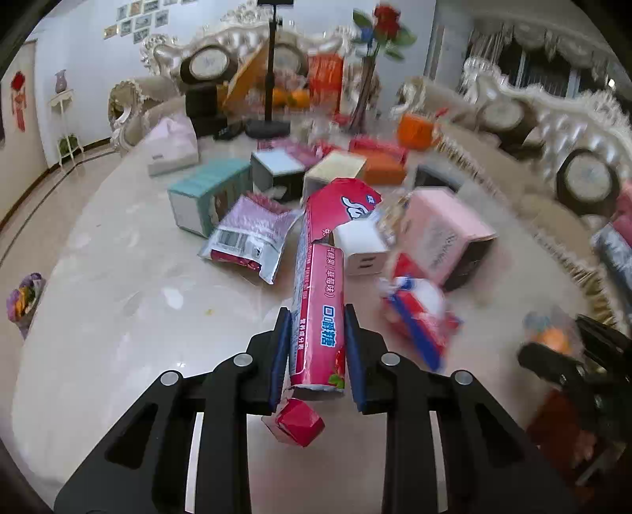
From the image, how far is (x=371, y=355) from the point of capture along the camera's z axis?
0.263 feet

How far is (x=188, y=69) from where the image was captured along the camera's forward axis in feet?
3.678

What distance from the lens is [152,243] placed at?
205 millimetres

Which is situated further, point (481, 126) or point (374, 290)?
point (481, 126)

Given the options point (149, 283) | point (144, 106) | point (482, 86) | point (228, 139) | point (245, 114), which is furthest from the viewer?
point (482, 86)

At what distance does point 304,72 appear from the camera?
136.2 centimetres

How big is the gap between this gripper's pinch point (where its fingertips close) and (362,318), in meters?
0.055

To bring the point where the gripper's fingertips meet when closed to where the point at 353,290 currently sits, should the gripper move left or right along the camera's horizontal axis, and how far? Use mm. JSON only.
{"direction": "right", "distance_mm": 30}

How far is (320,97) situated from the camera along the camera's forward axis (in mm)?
629

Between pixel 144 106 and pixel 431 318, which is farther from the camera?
pixel 144 106

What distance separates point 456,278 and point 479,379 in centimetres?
8.8

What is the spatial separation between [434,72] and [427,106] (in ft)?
6.587

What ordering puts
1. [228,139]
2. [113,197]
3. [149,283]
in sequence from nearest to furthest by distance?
[149,283], [113,197], [228,139]

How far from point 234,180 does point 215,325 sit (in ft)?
0.466

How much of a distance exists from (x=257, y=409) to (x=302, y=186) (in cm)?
24.0

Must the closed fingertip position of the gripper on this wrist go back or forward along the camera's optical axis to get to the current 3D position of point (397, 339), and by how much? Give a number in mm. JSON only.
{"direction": "forward", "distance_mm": 30}

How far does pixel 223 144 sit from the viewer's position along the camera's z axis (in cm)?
41.3

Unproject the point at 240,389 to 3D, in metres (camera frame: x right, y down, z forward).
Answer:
(-0.024, 0.042, 0.066)

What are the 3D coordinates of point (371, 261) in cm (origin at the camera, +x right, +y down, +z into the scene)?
(4.5, 0.3, 19.3)

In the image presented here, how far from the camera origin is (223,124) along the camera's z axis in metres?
0.450

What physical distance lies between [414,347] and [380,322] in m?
0.032

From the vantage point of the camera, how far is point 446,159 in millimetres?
507

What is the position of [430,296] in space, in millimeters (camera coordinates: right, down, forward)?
(74, 25, 144)

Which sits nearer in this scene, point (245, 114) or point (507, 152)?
point (245, 114)

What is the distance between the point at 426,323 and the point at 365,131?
1.672 feet

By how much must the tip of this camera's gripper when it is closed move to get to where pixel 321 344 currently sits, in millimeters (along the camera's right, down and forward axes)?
(2, -1, -40)

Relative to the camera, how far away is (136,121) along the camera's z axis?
938 millimetres
